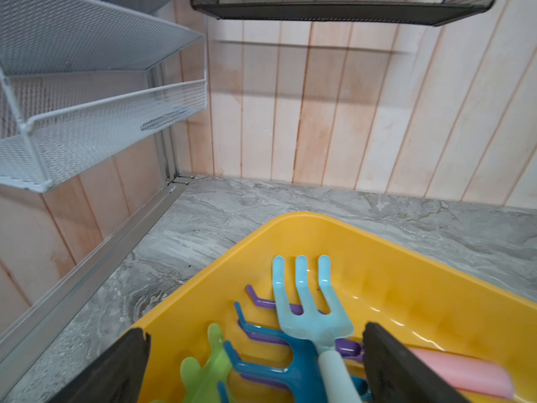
(1) Viewing this photo upside down, on which side of the light blue fork at (307, 314) does the pink handle at (459, 375) appear: left or right?
Solution: Left
(2) Moving rightward in the image from the dark blue hand rake at (272, 366), is the gripper heading toward or away from the pink handle at (459, 375)?
Solution: Toward
(3) In pixel coordinates where y counts downward from the top row, which of the light blue fork at (307, 314) or the pink handle at (459, 375) has the larger y value?
Solution: The pink handle
